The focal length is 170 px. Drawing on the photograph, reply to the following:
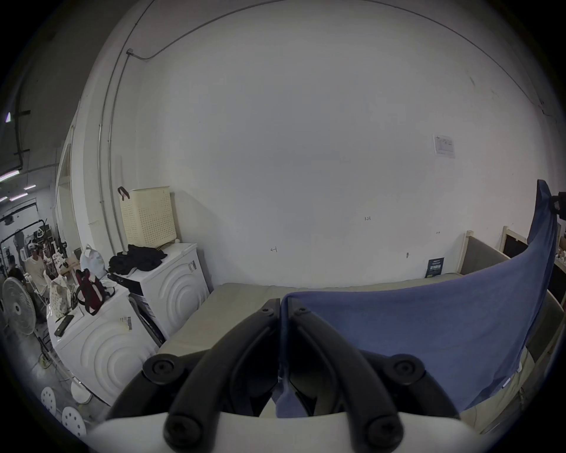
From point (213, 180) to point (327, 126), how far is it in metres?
0.886

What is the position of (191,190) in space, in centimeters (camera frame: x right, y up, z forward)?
(-75.3, 30.4, 122.3)

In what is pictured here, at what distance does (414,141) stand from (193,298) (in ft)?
6.324

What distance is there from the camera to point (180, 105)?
1.038 meters

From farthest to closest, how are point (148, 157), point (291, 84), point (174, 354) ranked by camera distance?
1. point (148, 157)
2. point (291, 84)
3. point (174, 354)

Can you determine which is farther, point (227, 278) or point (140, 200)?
point (227, 278)

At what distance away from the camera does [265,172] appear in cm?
106.9

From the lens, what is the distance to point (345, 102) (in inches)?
32.78

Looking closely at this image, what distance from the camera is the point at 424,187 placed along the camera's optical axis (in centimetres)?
85.7

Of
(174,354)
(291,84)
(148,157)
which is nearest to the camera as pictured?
(174,354)

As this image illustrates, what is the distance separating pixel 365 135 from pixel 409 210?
1.889 ft

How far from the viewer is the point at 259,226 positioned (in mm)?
1179

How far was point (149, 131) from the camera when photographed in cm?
116.2

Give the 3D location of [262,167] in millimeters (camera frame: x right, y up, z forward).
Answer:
(-136, 398, 1065)

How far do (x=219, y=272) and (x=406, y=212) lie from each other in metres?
1.538

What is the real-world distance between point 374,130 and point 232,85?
1061mm

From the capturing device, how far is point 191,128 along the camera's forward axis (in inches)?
42.61

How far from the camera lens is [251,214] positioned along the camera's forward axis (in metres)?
1.168

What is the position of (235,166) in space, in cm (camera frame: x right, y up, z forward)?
(-33.0, 42.8, 109.7)

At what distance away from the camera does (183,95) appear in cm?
100.7

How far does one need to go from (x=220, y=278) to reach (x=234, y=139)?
1.146 m

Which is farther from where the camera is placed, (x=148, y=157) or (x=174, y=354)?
(x=148, y=157)
